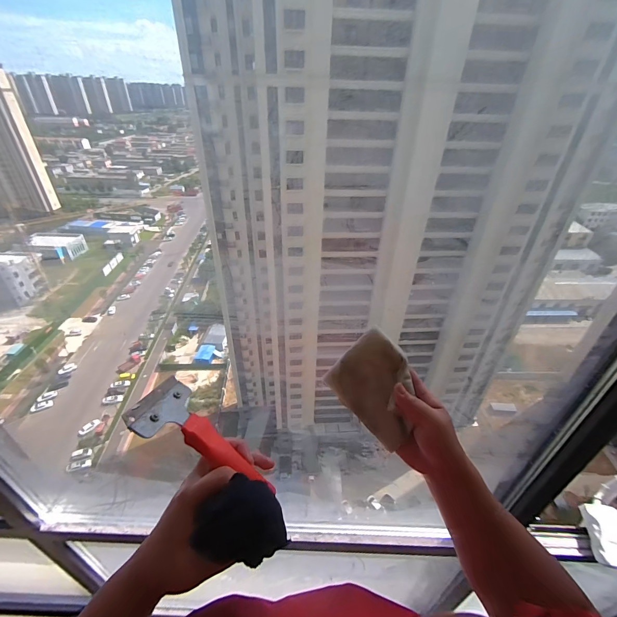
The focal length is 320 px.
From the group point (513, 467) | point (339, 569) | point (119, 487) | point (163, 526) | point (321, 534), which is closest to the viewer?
point (163, 526)

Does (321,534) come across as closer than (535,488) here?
No

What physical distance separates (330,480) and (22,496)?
80.8 cm

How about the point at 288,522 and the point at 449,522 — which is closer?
the point at 449,522

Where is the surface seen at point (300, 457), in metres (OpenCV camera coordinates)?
(-0.025, 0.459, 0.978)

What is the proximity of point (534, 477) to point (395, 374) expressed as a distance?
0.571 metres

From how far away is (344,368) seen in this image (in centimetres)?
39.6

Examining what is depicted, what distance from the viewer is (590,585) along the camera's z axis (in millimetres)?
1131

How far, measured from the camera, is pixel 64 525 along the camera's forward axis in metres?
0.884

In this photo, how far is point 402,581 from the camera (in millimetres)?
1242

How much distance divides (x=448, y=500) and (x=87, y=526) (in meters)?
1.025

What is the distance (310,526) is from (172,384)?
768mm

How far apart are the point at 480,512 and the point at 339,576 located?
954 mm

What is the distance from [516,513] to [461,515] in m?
0.564

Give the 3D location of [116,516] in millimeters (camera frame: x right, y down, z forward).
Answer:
(-524, 569, 864)

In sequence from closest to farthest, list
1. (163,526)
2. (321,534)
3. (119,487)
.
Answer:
(163,526) → (119,487) → (321,534)

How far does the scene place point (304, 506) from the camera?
0.909 meters

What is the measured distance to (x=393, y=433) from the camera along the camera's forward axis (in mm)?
375

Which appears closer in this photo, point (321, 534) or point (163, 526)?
point (163, 526)

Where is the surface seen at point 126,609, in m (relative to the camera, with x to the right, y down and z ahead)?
(-0.158, 0.260, 0.274)

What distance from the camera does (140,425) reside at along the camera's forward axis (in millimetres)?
273

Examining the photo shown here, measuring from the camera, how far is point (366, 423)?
38.6 cm

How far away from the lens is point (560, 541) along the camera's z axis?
2.978ft
